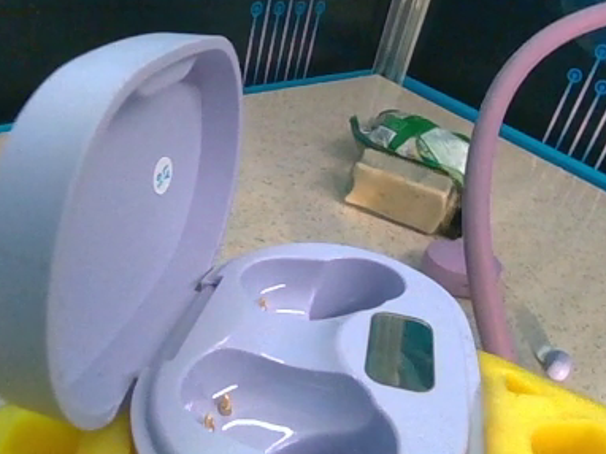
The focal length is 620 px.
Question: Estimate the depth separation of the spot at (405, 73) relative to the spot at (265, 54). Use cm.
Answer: 17.5

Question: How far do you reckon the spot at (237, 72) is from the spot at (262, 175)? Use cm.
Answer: 45.9

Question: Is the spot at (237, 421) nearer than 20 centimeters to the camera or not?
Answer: yep

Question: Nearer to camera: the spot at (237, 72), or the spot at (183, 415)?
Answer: spot at (183, 415)

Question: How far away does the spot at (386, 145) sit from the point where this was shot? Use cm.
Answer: 56.9

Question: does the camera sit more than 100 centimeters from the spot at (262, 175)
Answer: nope

